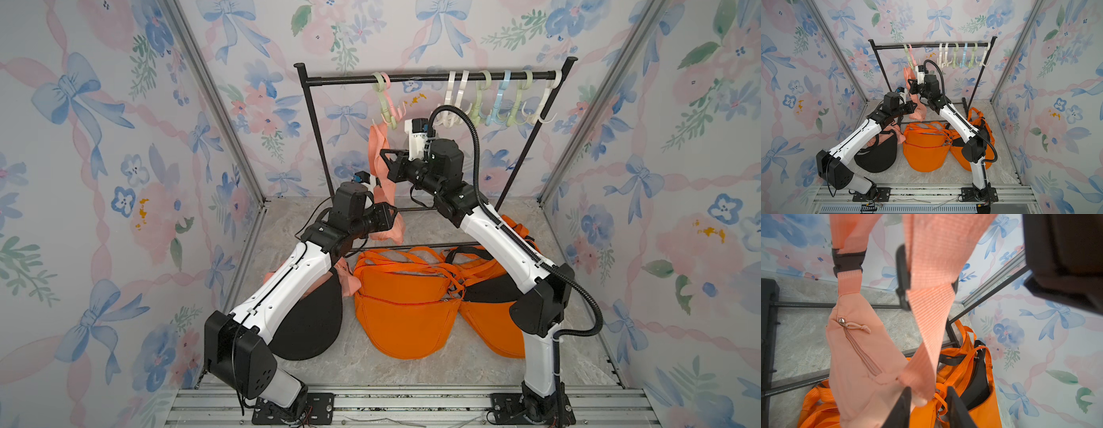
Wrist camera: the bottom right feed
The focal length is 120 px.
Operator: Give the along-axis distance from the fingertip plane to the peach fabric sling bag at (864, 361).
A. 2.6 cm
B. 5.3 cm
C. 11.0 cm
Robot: B. 5.3 cm
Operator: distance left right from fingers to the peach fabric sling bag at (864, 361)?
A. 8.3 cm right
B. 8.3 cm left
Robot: B. 8.3 cm left
